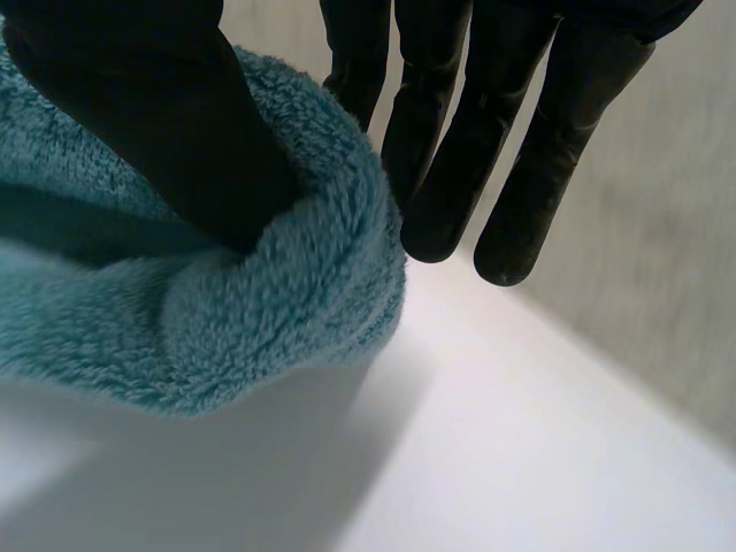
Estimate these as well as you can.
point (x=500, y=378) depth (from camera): 40.7 centimetres
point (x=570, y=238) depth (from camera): 53.3 centimetres
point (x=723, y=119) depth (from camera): 45.6 centimetres
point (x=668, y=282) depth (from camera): 50.1 centimetres
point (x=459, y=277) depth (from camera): 51.5 centimetres
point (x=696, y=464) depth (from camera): 46.8 centimetres
